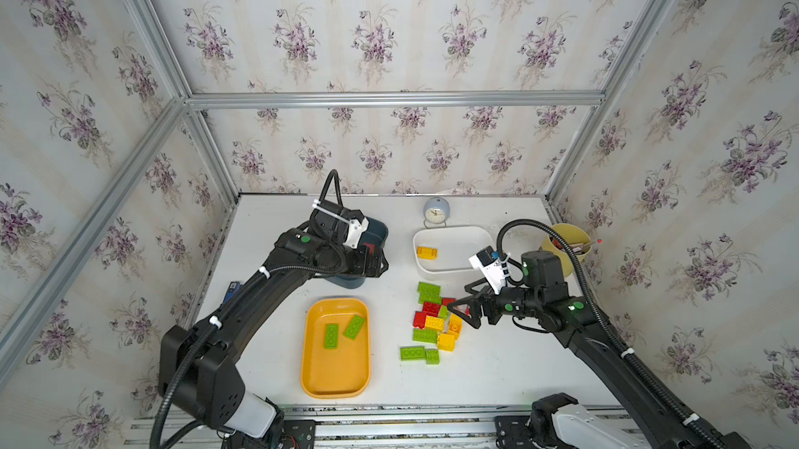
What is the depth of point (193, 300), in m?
1.008
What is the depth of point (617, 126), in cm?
97.1
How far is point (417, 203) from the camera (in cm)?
126.5
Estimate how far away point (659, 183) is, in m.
0.837
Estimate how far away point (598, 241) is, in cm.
89.4
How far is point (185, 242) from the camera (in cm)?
98.0
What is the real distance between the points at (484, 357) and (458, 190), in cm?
63.2
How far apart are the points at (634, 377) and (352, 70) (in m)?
0.943
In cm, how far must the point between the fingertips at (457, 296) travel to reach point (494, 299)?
10.4
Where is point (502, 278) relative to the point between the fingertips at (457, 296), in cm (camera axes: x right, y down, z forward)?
7.6, -5.2, -7.6
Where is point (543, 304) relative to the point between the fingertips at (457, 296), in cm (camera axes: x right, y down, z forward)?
12.0, -1.8, -15.9
